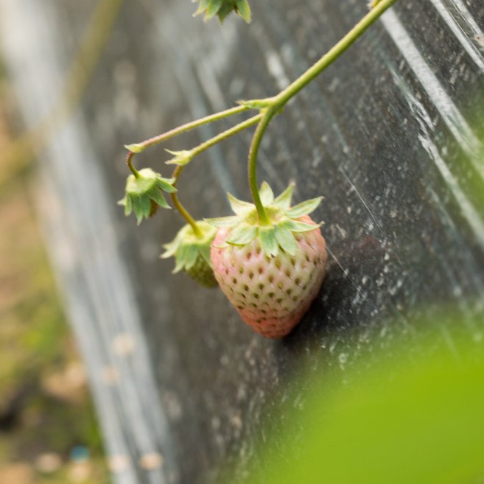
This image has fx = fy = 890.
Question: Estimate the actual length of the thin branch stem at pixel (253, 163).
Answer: 2.9 centimeters

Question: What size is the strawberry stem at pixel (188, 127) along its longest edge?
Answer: 3.0 centimeters

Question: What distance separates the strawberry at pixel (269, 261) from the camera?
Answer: 23.5 centimeters

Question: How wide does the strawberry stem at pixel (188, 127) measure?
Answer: 0.2 centimeters

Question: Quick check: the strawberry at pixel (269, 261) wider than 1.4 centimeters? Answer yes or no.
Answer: yes

